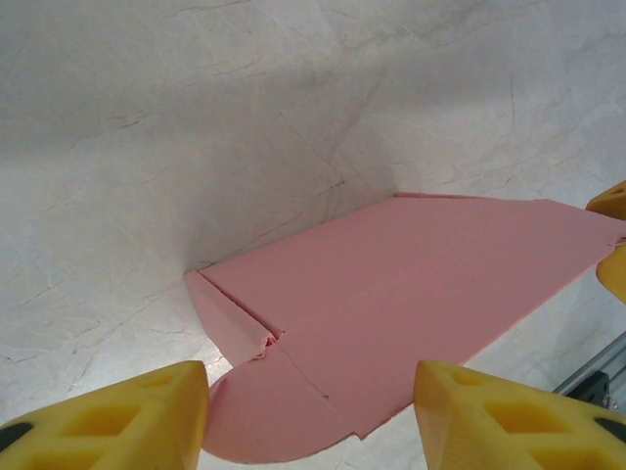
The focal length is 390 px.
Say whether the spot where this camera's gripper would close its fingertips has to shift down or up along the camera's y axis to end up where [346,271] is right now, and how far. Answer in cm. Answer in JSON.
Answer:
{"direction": "up", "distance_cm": 2.0}

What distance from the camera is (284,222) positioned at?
0.228 m

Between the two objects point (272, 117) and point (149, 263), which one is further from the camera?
point (272, 117)

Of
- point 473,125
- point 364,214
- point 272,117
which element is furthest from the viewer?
point 473,125

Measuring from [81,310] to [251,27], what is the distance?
16.8 centimetres

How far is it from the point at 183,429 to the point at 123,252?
0.427 feet

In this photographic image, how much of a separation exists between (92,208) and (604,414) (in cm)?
19.3

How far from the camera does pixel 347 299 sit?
0.457ft

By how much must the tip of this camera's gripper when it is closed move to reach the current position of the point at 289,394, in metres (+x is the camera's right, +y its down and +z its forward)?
(-0.006, 0.006, 0.006)

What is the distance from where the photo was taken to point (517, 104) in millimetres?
326

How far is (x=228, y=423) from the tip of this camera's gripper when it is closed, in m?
0.022

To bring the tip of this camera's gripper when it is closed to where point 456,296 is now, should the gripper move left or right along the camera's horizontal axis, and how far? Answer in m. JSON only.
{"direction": "right", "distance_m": 0.050}

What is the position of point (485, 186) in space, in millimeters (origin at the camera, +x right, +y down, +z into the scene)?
(148, -41, 317)

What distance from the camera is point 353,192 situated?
25.1 cm

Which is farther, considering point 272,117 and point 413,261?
point 272,117

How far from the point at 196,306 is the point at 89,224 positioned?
6.5 centimetres

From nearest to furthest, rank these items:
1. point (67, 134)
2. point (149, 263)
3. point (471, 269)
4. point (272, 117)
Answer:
point (471, 269) < point (67, 134) < point (149, 263) < point (272, 117)

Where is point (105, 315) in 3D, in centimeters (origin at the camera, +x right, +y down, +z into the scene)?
(-9.8, 3.9, 18.6)

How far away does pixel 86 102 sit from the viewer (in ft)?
0.561

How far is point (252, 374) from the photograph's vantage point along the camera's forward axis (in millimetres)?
107

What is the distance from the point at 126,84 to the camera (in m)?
0.178

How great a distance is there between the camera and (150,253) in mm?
193

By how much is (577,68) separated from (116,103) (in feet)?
1.339

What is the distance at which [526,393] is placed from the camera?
0.234 ft

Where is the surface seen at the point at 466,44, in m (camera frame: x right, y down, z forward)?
(0.119, -0.144, 0.286)

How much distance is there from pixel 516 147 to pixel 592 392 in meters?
0.330
